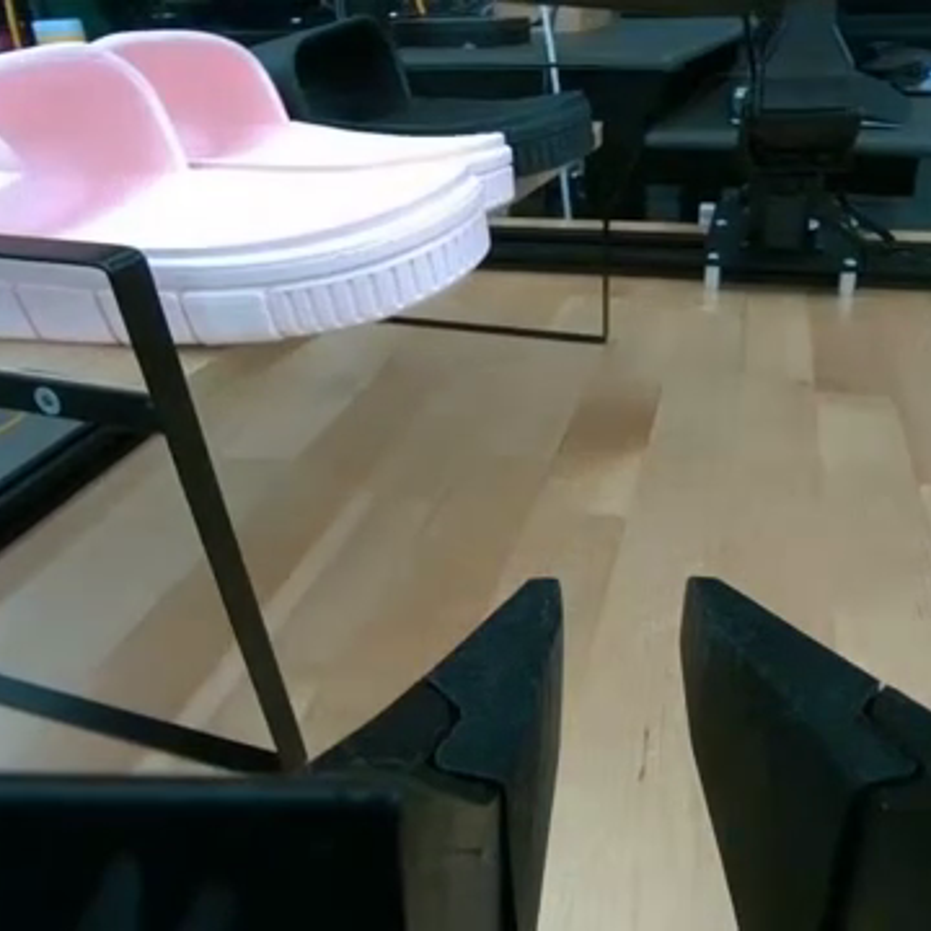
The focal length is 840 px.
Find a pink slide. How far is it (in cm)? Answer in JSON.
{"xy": [293, 254], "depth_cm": 20.6}
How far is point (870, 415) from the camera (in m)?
0.490
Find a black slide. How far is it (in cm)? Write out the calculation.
Position in the image: (334, 65)
Endpoints: (254, 48), (590, 133)
Size in the image = √((590 - 254)² + (133 - 48)²) = 347 px
Actual size ≈ 15.7 cm
Distance from the camera = focal length · actual size / size in the image = 840 · 15.7 / 347 = 38.0 cm
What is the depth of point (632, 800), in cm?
27.2
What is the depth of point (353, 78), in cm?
41.1
